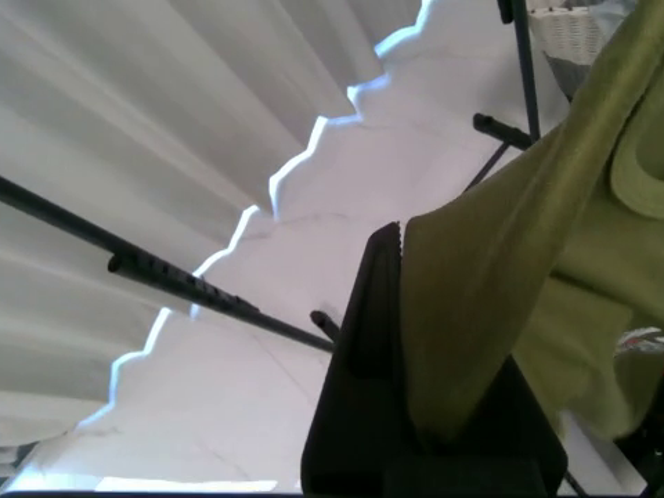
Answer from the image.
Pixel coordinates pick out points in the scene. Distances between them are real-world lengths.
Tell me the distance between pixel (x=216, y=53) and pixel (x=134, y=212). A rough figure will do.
about 0.5 meters
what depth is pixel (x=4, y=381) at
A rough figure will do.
about 1.2 meters
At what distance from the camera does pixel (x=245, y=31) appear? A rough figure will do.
about 1.2 meters
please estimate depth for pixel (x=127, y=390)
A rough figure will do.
about 1.5 meters
